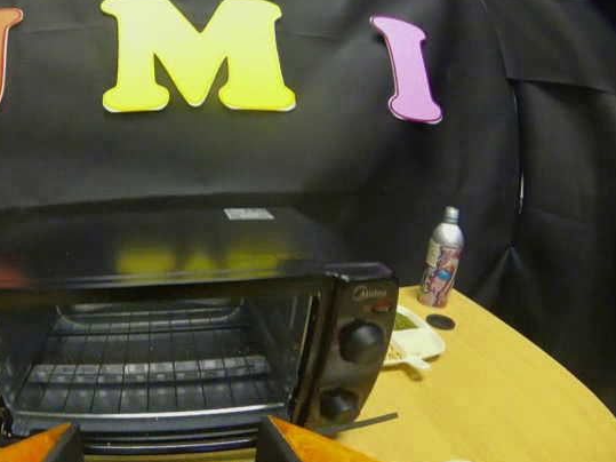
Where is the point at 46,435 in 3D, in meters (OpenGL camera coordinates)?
(-0.094, -0.090, -0.092)

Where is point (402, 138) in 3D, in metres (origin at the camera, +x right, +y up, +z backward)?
(0.209, 0.213, -0.727)

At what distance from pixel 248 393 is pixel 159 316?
0.171 m

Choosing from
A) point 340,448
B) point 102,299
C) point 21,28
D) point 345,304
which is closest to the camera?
point 340,448

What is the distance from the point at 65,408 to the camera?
0.695 feet

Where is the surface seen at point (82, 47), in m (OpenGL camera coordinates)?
(-0.321, 0.361, -0.446)

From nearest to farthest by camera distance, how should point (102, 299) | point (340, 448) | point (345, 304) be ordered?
point (340, 448) → point (102, 299) → point (345, 304)

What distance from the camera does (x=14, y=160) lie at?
1.351 feet

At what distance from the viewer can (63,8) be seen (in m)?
0.418

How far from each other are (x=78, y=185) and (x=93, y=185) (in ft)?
0.077

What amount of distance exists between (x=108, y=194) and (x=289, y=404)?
42.9 cm

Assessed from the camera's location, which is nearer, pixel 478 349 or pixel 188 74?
pixel 478 349

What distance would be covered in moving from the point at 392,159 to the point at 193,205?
41.1 cm

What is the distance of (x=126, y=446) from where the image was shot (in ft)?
0.680

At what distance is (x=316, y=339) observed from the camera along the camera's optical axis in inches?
9.46

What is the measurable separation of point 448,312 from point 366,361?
38.9 cm

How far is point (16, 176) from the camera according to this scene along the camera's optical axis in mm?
416

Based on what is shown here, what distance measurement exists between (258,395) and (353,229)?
1.552 ft

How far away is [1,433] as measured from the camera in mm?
163

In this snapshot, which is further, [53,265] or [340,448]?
[53,265]

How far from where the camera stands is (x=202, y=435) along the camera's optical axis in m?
0.234

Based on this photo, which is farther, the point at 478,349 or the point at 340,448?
the point at 478,349

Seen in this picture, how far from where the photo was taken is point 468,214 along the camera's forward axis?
2.781 feet
